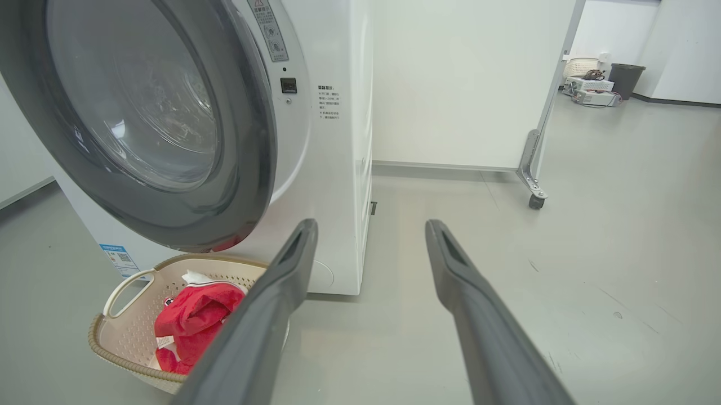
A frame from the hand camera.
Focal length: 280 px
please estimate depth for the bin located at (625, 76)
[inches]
Approx. 92.9 in.
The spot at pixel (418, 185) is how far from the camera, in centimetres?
Approx. 111.9 cm.
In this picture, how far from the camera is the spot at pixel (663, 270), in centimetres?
Approx. 69.5 cm.
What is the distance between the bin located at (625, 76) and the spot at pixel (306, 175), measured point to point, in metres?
Approx. 3.401 m.
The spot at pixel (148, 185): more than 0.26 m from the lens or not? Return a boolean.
True
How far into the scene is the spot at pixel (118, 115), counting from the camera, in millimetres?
Approx. 459 mm.
